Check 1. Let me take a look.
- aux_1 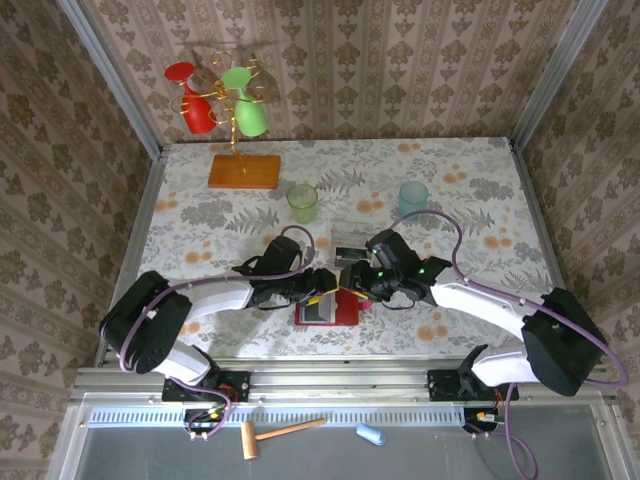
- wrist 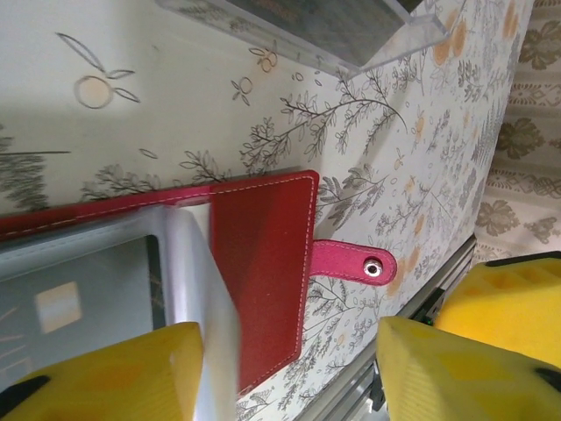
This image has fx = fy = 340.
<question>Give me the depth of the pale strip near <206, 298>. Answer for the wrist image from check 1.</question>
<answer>It's 11.6 centimeters away.</answer>
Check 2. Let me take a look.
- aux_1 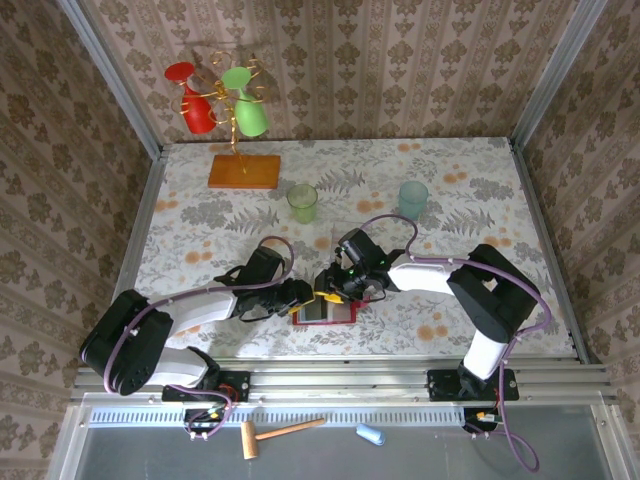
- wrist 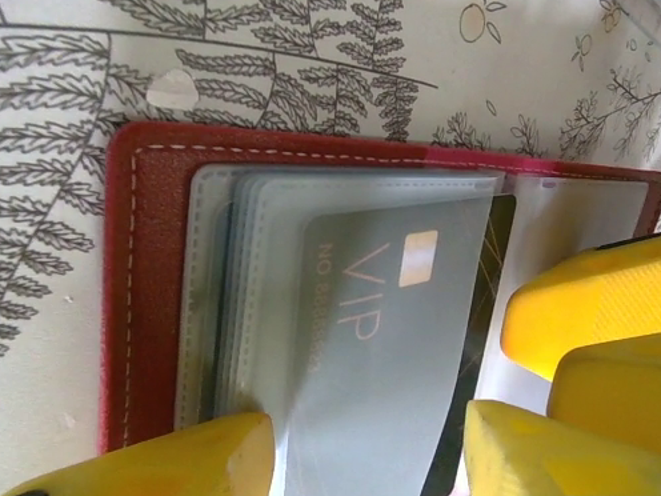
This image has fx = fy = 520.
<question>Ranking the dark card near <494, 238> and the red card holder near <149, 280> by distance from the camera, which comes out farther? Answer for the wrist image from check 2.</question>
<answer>The farther one is the dark card.</answer>
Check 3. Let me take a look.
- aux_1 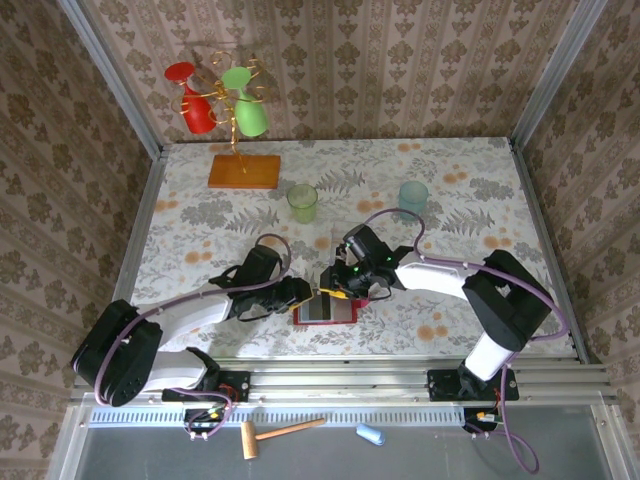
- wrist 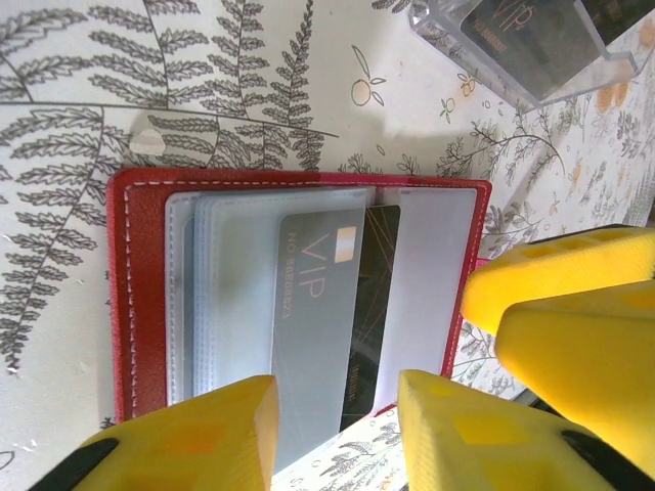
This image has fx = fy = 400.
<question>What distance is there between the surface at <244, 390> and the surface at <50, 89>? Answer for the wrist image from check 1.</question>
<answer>It's about 14.4 centimeters.</answer>
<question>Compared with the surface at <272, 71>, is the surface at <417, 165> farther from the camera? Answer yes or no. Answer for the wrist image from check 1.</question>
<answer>Yes.</answer>
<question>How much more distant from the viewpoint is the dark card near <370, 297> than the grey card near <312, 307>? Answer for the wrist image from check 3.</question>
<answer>2.2 centimeters farther.</answer>
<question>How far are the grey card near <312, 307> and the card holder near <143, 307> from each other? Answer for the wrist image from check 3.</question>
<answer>Approximately 4.8 centimeters.</answer>
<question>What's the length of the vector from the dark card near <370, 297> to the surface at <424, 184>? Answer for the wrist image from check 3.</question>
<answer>That's roughly 5.0 centimeters.</answer>
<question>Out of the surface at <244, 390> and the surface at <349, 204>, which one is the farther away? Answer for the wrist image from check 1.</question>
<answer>It's the surface at <349, 204>.</answer>
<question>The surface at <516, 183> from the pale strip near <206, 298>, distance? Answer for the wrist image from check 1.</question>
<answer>63.2 centimeters or so.</answer>
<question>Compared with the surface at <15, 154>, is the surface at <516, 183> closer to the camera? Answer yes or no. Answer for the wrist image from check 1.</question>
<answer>No.</answer>
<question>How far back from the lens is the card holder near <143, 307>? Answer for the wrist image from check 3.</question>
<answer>About 9.1 centimeters.</answer>
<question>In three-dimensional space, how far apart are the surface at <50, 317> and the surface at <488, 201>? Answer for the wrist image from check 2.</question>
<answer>That's roughly 9.5 centimeters.</answer>
